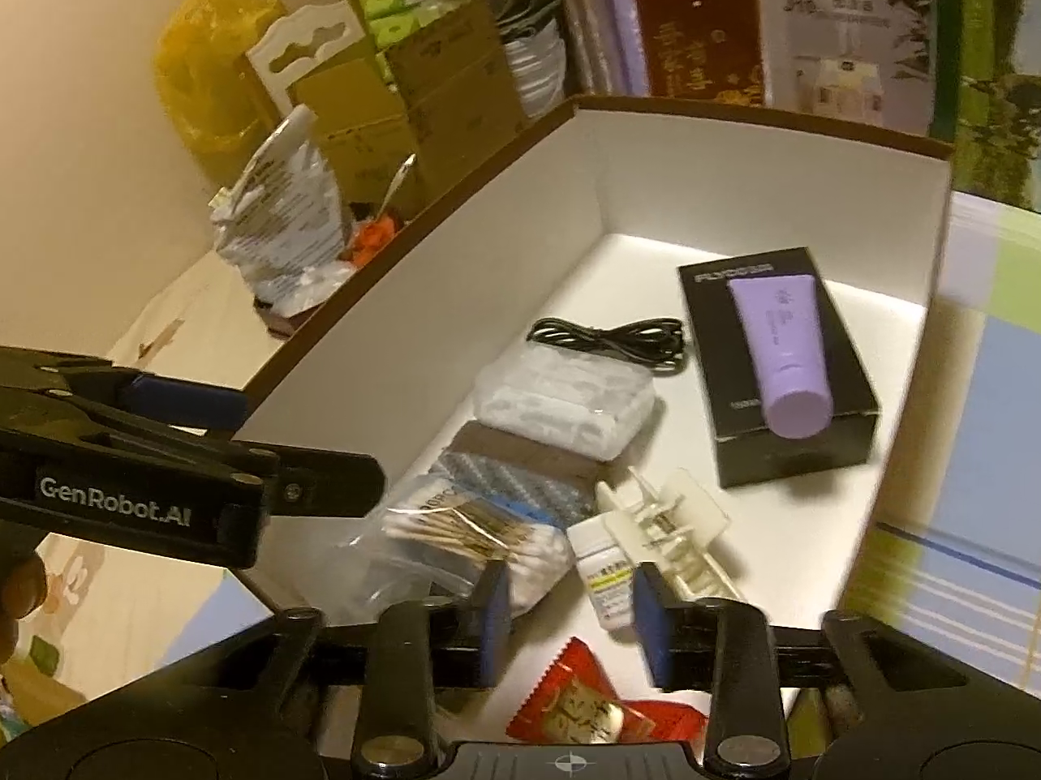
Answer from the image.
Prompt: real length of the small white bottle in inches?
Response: 1.8 inches

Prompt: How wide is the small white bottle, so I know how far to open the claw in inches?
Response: 0.8 inches

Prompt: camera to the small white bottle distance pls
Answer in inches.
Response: 9.4 inches

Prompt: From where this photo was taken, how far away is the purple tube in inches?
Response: 10.5 inches

